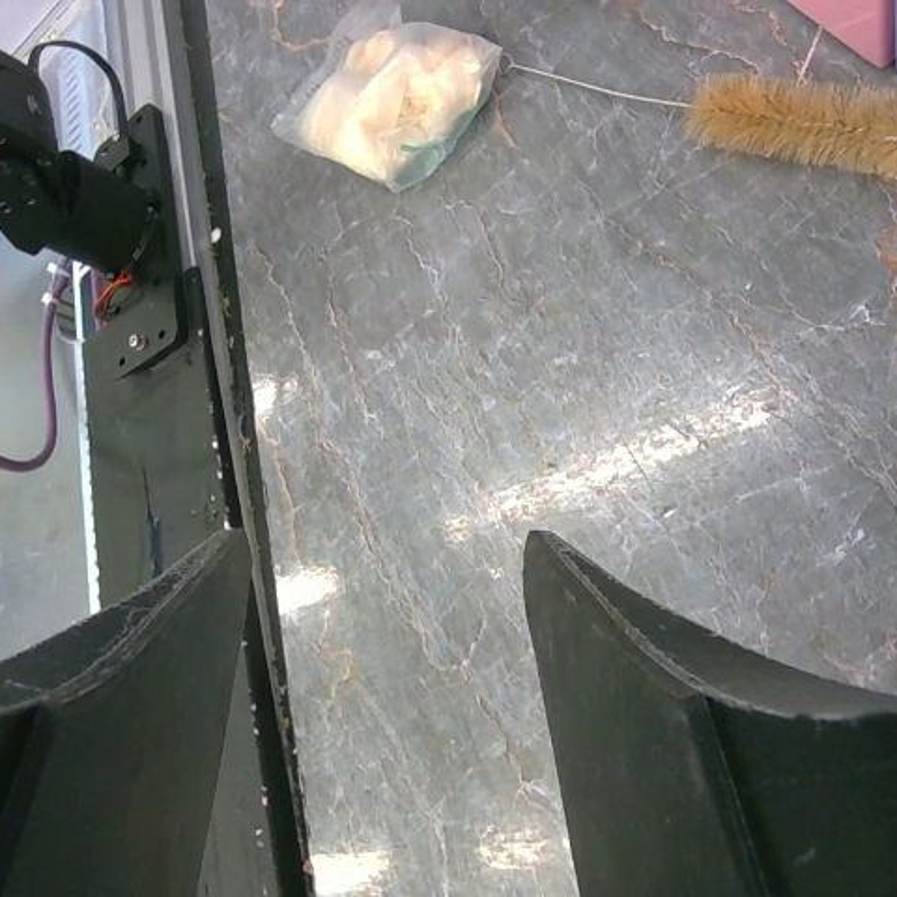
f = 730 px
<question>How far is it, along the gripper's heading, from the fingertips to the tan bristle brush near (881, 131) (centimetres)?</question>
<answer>~14.9 centimetres</answer>
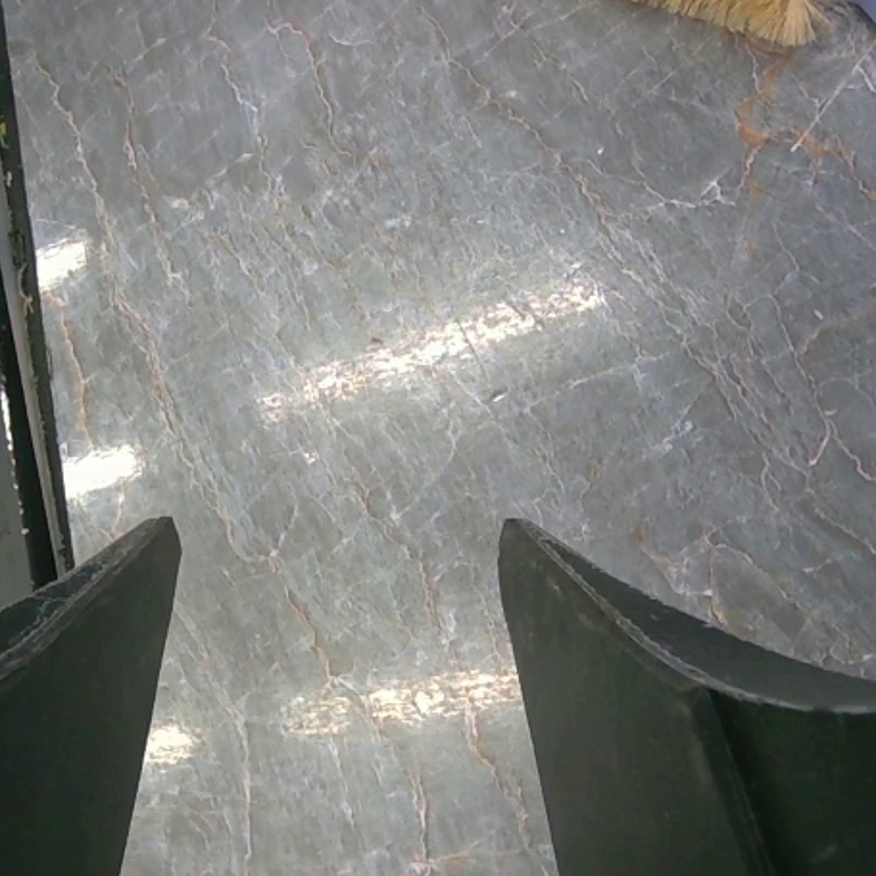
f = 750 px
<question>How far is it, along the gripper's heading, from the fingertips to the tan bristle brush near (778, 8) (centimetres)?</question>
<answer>~15.0 centimetres</answer>
